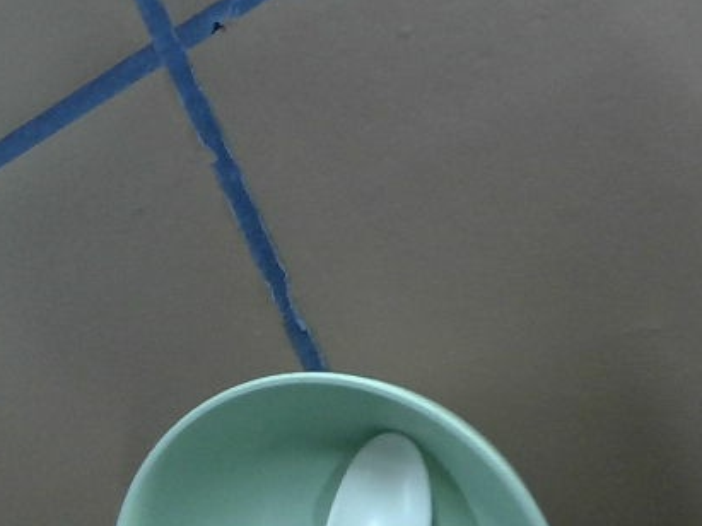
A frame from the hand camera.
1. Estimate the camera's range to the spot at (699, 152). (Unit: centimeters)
Approximately 24.3 centimeters.
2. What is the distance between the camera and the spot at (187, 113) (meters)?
Approximately 0.294 meters.
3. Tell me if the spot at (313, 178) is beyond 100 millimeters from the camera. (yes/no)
Yes.
